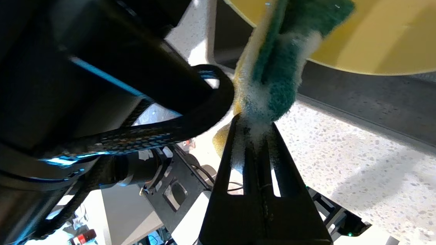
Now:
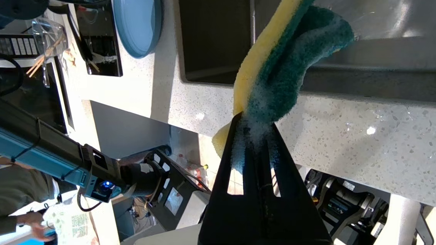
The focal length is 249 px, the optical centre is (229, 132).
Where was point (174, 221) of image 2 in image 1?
[175, 217]
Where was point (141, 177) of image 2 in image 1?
[138, 165]
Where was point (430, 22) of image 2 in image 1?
out of view
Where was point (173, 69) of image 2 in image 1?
[197, 43]
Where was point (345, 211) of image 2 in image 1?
hidden
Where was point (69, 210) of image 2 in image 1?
hidden
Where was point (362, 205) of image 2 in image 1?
hidden
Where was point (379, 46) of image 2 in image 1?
out of view
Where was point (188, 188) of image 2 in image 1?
[196, 184]
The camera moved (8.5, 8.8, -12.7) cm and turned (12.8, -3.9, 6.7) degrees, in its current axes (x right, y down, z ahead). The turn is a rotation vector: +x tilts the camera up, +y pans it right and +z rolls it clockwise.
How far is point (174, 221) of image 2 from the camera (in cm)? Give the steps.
In image 1: (175, 217)
Lens distortion: small
Corrected for the turn = (175, 217) rotated by (-12.8, 3.9, -6.7) degrees = (202, 289)
Parallax in y = 289 − 221 = 68 px
Pixels from centre = 289 − 132 = 157 px
Depth = (focal length × move down − pixels from centre × move ahead) ÷ parallax = (249 × 8.8 − 157 × (-12.7)) ÷ 68 = (2191.2 − (-1993.9)) ÷ 68 = 4185.1 ÷ 68 = 61.5 cm
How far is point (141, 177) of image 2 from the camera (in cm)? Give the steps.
In image 1: (138, 165)
Lens distortion: small
Corrected for the turn = (138, 165) rotated by (-12.8, 3.9, -6.7) degrees = (160, 233)
Parallax in y = 233 − 177 = 56 px
Pixels from centre = 233 − 132 = 101 px
Depth = (focal length × move down − pixels from centre × move ahead) ÷ parallax = (249 × 8.8 − 101 × (-12.7)) ÷ 56 = (2191.2 − (-1282.7)) ÷ 56 = 3473.9 ÷ 56 = 62.0 cm
